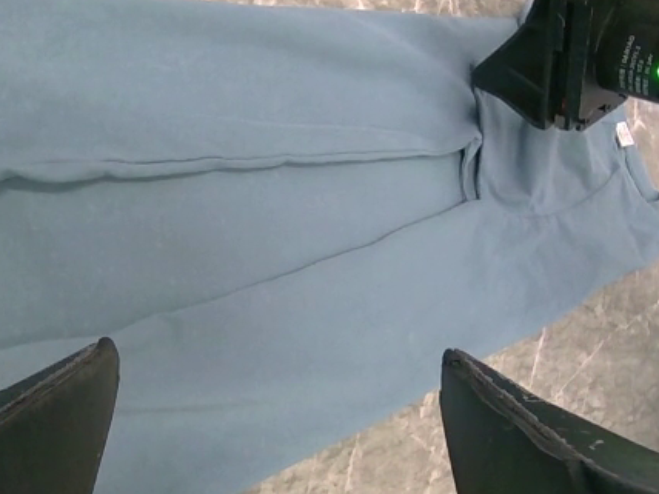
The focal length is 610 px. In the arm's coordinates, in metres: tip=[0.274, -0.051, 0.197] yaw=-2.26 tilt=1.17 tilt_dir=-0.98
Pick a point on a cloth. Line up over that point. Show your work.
Cloth: at (277, 199)
Spot straight below the gripper: (86, 383)
Gap right in the picture ≈ 0.106 m
Gap up in the picture ≈ 0.117 m
Picture right, in the arm's axes = (cos(yaw), sin(yaw)) = (cos(-2.26), sin(-2.26)) = (-0.636, -0.772)
Picture up, in the arm's axes = (-sin(yaw), cos(yaw)) = (0.772, -0.636)
Move = gap right · picture right + gap up · picture up = 0.106 · (-0.636, -0.772) + 0.117 · (0.772, -0.636) = (0.023, -0.156) m
Target = tip + move = (0.274, -0.051) + (0.023, -0.156) = (0.297, -0.207) m
Length of the move = √(0.023² + (-0.156)²) = 0.158 m
Already lined up (within 0.02 m)? 0.158 ≥ 0.02, so no
